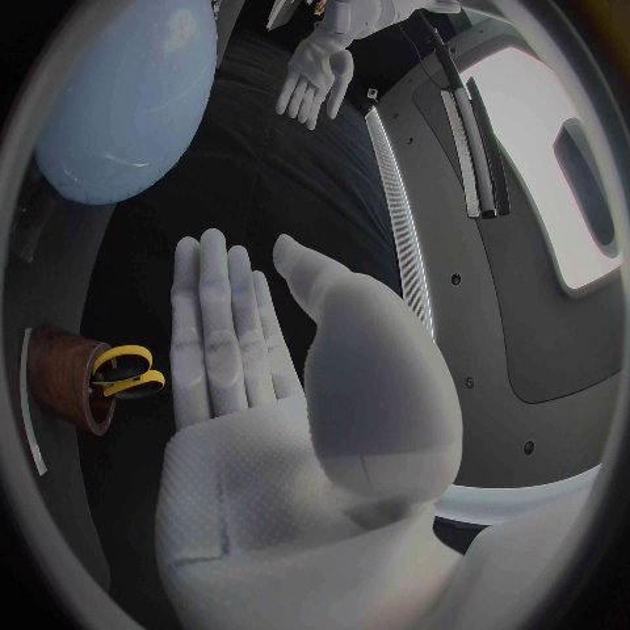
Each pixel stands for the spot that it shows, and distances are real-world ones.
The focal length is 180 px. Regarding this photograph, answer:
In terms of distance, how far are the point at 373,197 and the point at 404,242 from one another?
449 mm

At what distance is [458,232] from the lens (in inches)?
41.23

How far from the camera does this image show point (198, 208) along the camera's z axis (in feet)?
1.895

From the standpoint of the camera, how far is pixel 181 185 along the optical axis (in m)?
0.542

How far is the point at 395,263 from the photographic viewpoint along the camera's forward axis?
1418mm

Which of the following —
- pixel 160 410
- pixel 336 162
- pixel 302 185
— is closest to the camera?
pixel 160 410

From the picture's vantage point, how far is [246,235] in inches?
26.89

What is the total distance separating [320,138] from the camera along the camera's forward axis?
1210 millimetres

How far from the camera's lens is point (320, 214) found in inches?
38.45

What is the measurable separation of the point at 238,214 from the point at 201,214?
0.158m

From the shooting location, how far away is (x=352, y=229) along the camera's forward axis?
44.77 inches

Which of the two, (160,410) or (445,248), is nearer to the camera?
(160,410)

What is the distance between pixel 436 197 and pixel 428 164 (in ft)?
1.165

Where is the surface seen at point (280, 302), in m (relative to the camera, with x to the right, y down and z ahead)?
(-0.125, -0.040, 0.721)

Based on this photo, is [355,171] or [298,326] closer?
[298,326]

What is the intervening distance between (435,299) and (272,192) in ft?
4.230

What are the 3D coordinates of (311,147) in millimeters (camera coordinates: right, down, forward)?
(9, -998, 1093)
